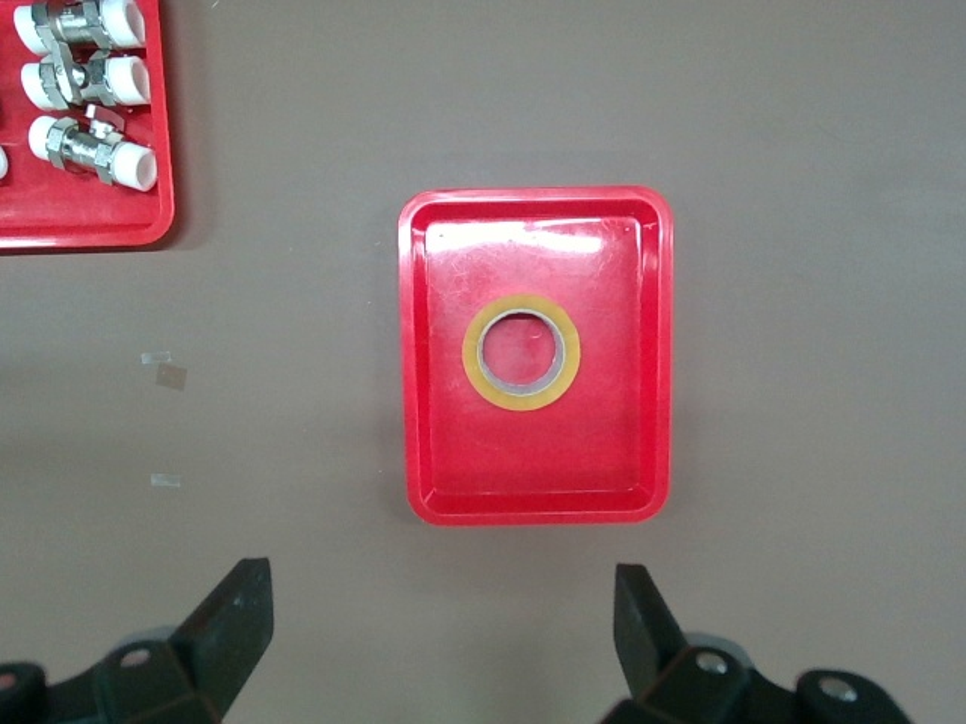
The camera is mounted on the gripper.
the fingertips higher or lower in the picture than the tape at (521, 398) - lower
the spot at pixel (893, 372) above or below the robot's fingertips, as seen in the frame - above
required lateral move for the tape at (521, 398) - right
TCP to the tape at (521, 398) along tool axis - 16.4 inches
